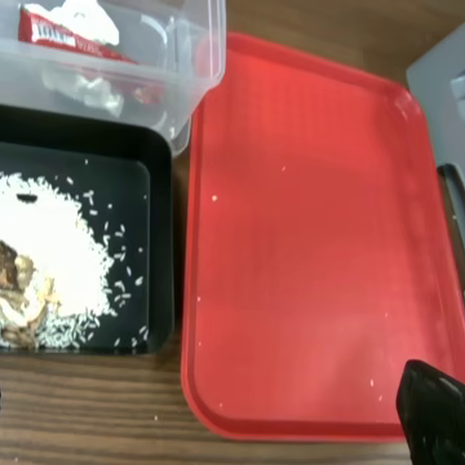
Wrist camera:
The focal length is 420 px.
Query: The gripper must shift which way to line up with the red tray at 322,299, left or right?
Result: Right.
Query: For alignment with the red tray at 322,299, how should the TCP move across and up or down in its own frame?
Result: 4.6 inches right / 6.1 inches down.
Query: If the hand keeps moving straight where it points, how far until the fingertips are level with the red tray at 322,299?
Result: 10.0 inches.
